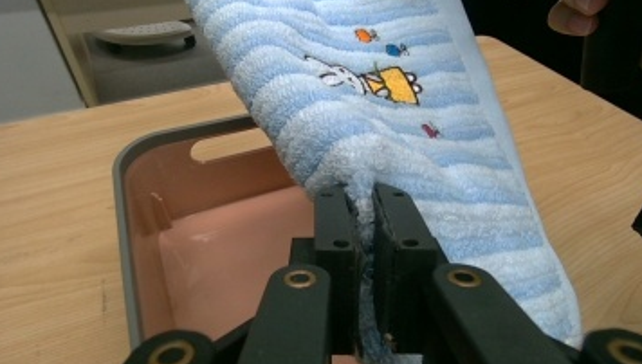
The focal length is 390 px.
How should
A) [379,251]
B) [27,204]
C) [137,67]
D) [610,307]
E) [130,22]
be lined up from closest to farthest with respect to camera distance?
[379,251], [610,307], [27,204], [130,22], [137,67]

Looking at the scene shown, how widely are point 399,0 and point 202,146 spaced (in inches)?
11.52

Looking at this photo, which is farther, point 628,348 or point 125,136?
point 125,136

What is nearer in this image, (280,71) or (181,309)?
(280,71)

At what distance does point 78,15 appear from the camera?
1.189m

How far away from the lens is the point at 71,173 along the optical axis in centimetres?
39.0

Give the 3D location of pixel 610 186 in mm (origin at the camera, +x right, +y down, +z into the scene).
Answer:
(309, 5, 416)

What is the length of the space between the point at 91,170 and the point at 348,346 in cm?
39.7

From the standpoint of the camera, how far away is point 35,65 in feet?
3.895

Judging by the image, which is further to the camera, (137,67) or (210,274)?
(137,67)

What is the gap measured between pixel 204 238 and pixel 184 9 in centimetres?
123.5

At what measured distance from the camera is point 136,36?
170.2 cm

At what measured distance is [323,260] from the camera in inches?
3.07

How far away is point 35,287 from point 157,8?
1.226 metres

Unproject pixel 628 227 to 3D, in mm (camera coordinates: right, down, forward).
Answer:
(295, 44, 372)

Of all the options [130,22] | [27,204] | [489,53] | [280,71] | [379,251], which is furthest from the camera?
[130,22]

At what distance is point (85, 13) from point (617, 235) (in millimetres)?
1413

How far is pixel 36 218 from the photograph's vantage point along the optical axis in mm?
346

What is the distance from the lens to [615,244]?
1.169 ft

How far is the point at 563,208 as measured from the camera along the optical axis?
0.388m

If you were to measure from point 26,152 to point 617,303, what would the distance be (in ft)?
1.884

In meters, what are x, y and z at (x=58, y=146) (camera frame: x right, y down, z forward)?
(-0.283, -0.038, 0.419)

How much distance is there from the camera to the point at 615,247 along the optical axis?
0.354 m
